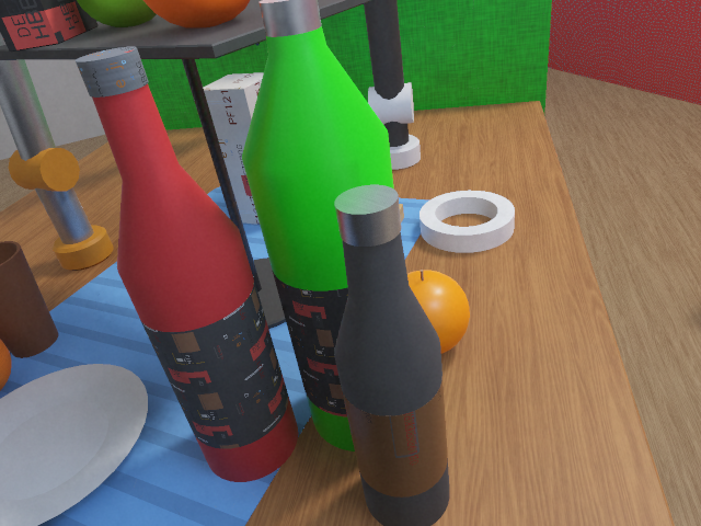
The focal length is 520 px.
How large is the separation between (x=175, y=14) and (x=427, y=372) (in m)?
0.273

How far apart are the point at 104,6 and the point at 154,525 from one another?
0.392 m

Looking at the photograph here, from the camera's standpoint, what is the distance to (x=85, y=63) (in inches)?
9.81

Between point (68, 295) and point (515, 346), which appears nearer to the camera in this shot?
point (515, 346)

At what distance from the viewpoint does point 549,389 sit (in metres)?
0.425

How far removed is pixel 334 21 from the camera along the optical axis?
100.4cm

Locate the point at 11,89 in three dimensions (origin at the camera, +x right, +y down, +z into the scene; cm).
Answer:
(-39.0, -20.0, 59.7)

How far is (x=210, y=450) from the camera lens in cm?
37.8

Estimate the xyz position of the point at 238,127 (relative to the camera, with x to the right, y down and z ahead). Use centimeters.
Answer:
(-14.3, -17.2, 66.0)

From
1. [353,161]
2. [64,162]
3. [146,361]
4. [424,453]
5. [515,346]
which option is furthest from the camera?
[64,162]

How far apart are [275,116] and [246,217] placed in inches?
18.88

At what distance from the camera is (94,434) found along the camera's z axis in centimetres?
44.8

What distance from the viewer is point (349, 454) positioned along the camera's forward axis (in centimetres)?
40.0

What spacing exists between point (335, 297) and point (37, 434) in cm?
32.7

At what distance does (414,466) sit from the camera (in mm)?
306

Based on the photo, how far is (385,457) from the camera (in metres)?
0.302

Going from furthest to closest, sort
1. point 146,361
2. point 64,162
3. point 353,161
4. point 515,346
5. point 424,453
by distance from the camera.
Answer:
point 64,162 > point 146,361 > point 515,346 > point 424,453 > point 353,161

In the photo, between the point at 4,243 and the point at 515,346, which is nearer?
the point at 515,346

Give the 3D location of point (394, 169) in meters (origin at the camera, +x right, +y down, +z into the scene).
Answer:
(0.071, -0.149, 0.827)

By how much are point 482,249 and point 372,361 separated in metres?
0.372

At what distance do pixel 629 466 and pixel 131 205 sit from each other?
0.365 m

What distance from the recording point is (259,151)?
28.4 cm
